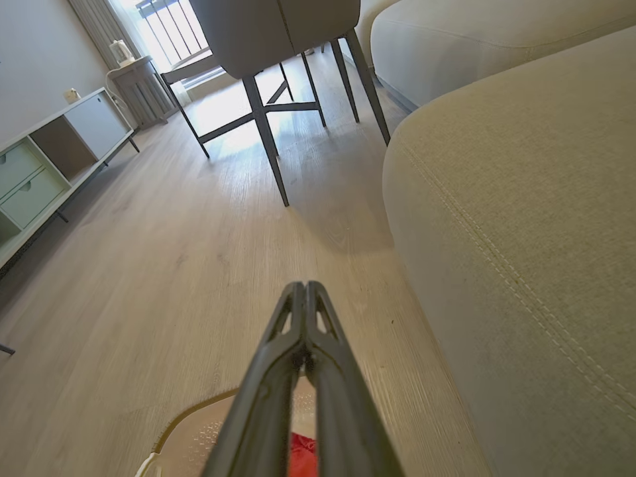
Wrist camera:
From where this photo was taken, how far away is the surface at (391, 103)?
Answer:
~148.0 centimeters
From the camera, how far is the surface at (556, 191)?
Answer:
~26.0 centimeters
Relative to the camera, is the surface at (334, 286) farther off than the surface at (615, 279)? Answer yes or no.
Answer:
yes
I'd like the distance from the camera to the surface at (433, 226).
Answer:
~35.8 centimeters
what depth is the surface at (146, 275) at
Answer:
~112.0 centimeters
